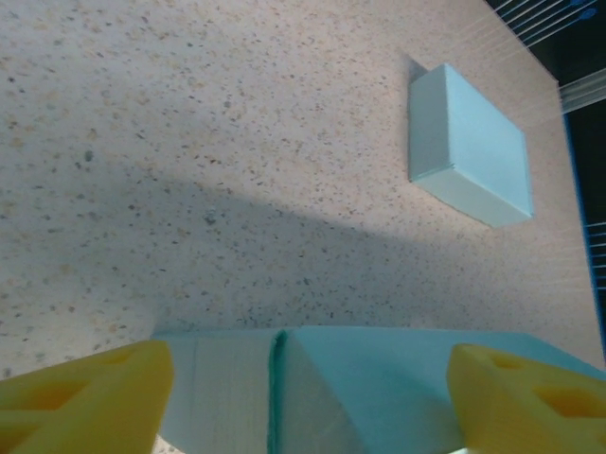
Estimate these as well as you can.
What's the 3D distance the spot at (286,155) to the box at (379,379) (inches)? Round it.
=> They're about 7in apart.
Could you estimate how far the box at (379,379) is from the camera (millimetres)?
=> Estimated at 95mm.
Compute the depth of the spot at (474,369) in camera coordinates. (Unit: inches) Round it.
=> The depth is 3in.
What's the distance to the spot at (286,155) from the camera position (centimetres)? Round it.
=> Its depth is about 24cm.
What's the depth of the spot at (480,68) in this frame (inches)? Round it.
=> It's roughly 19in from the lens.
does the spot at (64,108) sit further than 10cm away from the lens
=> Yes.
